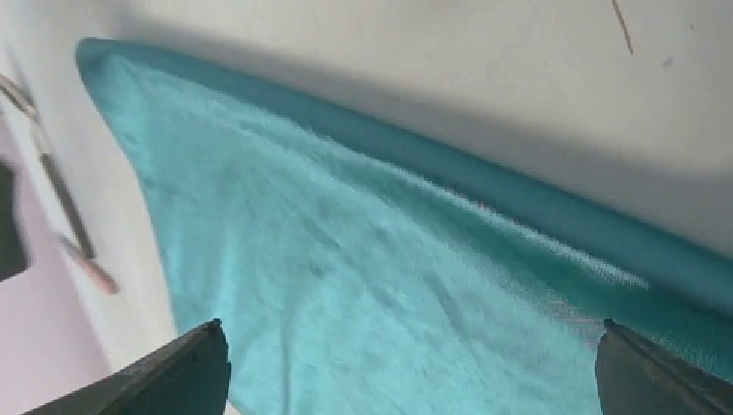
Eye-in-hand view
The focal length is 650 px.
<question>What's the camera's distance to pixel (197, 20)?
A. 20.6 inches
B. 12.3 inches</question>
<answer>B</answer>
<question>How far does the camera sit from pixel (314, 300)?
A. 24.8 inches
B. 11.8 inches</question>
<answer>B</answer>
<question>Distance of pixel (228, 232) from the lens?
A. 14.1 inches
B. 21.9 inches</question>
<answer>A</answer>
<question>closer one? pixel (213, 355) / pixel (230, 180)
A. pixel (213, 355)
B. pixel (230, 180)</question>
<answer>A</answer>
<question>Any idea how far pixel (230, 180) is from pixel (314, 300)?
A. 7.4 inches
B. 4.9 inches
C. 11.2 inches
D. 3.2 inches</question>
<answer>D</answer>
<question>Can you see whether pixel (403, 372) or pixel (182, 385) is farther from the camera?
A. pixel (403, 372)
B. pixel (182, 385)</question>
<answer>A</answer>
